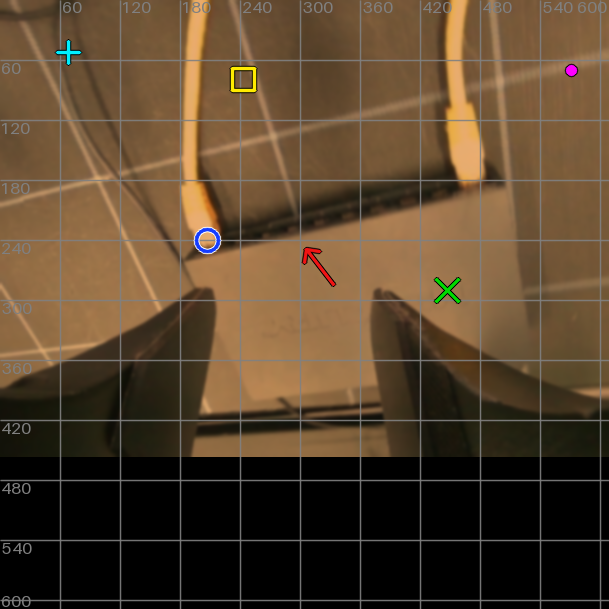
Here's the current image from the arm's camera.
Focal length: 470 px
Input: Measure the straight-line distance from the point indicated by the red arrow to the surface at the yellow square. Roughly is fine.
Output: 85 millimeters
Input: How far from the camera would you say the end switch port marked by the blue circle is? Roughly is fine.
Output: 242 millimeters
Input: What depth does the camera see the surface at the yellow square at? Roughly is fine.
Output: 218 millimeters
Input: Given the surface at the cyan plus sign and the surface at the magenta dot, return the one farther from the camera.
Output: The surface at the cyan plus sign
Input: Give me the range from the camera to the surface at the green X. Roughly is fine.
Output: 220 millimeters
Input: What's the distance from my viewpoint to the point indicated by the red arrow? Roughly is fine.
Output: 224 millimeters
